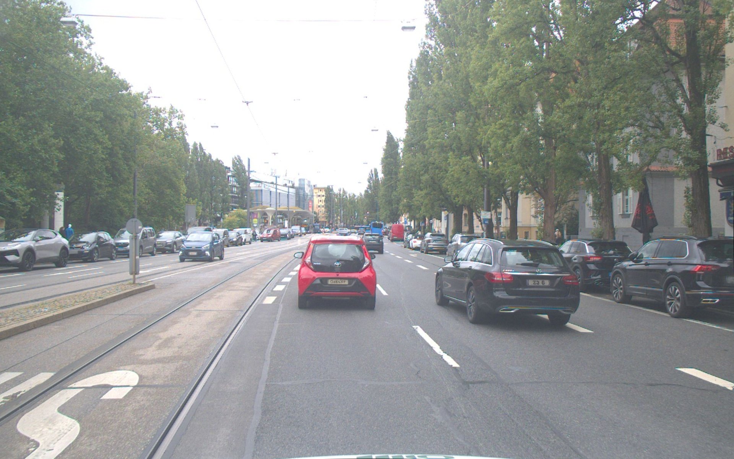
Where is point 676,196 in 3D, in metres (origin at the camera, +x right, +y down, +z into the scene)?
(19.09, -1.75, 38.85)

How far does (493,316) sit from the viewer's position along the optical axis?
33.7 ft

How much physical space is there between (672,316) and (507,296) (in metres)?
5.15

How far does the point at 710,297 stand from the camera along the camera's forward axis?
12.0 m

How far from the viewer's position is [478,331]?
9954 mm

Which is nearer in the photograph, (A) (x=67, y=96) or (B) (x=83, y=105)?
(A) (x=67, y=96)

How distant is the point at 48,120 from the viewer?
1831 inches

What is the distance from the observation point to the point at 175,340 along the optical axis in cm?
883

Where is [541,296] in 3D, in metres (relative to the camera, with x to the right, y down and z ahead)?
(2.66, 1.07, 9.78)

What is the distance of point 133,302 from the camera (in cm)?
1333

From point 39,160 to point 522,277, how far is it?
38170mm

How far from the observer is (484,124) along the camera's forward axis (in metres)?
46.6

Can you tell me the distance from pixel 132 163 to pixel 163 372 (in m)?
54.6

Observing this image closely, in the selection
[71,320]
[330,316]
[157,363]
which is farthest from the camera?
[330,316]

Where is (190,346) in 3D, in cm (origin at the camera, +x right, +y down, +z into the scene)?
(-245, 155, 831)

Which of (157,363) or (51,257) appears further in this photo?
(51,257)

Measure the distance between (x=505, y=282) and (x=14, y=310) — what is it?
9.25 metres

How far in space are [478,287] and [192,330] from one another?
4870 mm

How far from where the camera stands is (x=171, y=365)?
23.2ft

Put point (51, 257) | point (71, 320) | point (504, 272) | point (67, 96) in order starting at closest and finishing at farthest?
point (504, 272) → point (71, 320) → point (51, 257) → point (67, 96)

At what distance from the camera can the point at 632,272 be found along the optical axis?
14686 millimetres

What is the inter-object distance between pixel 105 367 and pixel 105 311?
203 inches

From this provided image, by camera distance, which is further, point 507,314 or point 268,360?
point 507,314
